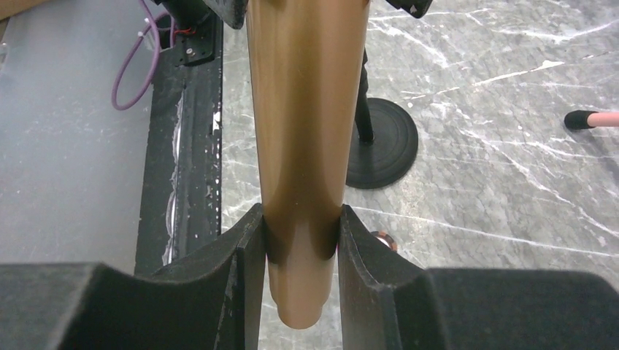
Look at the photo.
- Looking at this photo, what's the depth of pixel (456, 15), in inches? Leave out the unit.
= 16.5
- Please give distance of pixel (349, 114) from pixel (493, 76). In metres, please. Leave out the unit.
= 0.352
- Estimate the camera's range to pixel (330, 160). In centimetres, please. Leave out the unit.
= 10.7
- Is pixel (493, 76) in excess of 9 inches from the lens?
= yes
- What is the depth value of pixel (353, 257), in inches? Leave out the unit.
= 3.4
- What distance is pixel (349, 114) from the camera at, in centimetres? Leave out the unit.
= 10.2
